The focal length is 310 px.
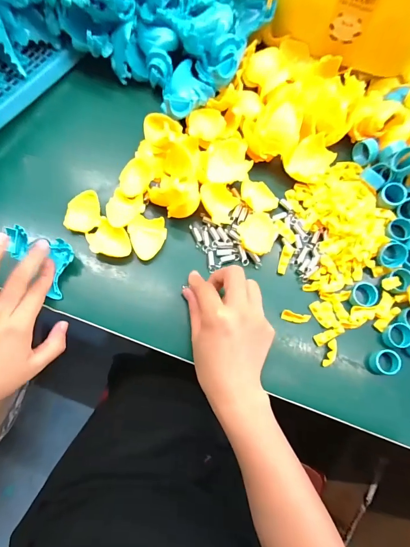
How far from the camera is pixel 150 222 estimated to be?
1.095 feet

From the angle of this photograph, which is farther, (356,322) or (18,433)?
(18,433)

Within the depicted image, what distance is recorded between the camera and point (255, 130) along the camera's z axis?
0.366 meters

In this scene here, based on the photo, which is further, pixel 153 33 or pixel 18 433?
pixel 18 433

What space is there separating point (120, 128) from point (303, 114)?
0.749ft

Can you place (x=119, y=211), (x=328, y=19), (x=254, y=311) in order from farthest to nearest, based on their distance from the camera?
(x=328, y=19) → (x=119, y=211) → (x=254, y=311)

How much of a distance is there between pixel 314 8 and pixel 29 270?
15.62 inches

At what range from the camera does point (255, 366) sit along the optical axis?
11.28 inches

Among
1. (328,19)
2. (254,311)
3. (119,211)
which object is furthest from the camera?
(328,19)

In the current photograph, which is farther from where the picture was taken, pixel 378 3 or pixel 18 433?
pixel 18 433

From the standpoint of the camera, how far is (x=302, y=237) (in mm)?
360

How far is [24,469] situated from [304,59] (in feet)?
3.892

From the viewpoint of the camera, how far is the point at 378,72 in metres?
0.428

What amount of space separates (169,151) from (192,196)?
64mm

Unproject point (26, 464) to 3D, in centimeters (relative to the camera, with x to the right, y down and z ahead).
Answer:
(-57.9, 61.5, 84.9)

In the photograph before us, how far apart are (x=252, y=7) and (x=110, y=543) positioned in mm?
632

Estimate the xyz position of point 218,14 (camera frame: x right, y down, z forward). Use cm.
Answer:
(0.8, -26.4, 38.5)

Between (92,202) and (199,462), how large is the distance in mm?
339

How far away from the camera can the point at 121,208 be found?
1.115 ft

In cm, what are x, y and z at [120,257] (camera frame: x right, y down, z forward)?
(-9.2, -1.4, 32.8)

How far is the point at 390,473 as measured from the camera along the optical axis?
2.420ft

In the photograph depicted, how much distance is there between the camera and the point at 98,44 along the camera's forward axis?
36.7 centimetres

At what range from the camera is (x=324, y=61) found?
1.342 feet
